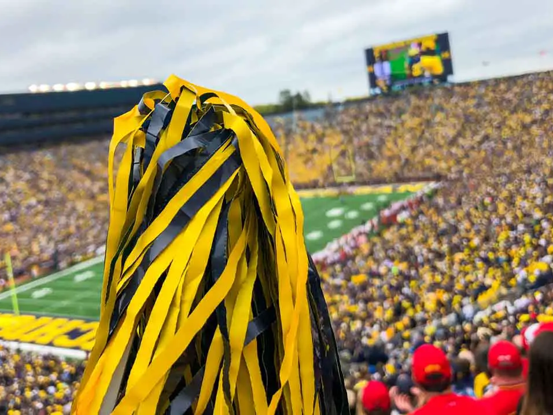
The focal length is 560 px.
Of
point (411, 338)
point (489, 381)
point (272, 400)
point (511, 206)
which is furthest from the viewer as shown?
point (511, 206)

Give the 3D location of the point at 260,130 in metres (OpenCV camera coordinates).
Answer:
(-0.04, -0.18, 1.28)

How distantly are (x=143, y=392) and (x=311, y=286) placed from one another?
0.44 meters

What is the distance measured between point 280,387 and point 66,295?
65.3ft

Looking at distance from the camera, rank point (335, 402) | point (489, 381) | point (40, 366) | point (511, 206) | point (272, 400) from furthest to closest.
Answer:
point (511, 206) > point (40, 366) > point (489, 381) > point (335, 402) > point (272, 400)

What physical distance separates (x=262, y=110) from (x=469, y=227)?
34173 mm

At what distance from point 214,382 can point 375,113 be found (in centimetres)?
3712

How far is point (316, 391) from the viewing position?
121 centimetres

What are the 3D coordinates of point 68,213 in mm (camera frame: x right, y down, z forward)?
(-10416, 319, 27741)

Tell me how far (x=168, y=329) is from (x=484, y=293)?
32.0 ft

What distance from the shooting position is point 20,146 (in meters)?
38.7

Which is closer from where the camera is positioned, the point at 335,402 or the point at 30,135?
the point at 335,402

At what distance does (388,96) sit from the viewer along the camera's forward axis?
3855 centimetres

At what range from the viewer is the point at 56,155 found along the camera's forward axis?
3530cm

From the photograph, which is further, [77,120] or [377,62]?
[77,120]

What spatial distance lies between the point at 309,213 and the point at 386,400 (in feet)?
77.0

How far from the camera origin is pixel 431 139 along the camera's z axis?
31.4 meters

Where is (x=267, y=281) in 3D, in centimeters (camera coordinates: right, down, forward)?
(-2, 16, 121)

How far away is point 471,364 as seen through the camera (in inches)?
213

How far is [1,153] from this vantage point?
122 feet

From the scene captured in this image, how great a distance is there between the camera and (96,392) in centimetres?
116

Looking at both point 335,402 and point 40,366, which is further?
point 40,366

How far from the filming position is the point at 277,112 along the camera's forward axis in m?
44.0
